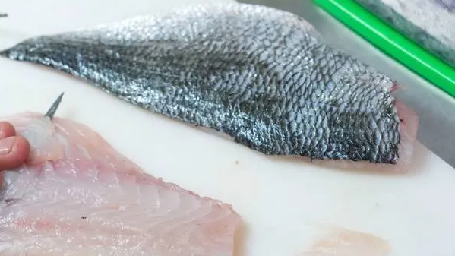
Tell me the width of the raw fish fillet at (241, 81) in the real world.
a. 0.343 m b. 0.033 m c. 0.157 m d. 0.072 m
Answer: d
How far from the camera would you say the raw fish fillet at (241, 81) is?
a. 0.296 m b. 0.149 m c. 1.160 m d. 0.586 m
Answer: d
